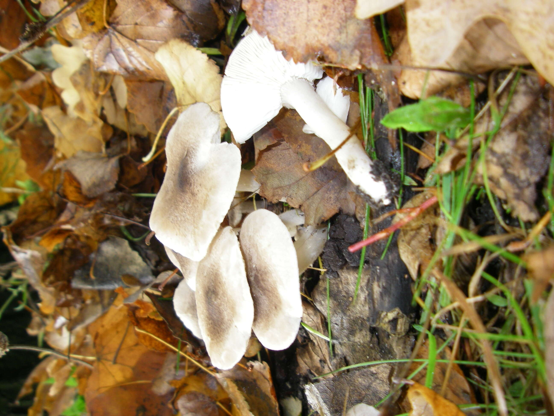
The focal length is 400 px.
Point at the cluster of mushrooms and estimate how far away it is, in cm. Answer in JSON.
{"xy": [210, 188], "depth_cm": 14.9}
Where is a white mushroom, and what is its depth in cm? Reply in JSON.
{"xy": [291, 90], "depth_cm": 14.2}
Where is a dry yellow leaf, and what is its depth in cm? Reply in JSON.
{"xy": [191, 74], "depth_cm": 17.2}
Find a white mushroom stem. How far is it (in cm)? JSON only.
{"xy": [334, 136], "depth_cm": 13.6}
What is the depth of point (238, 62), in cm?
14.4
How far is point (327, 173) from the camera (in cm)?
15.0
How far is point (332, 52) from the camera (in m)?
0.127
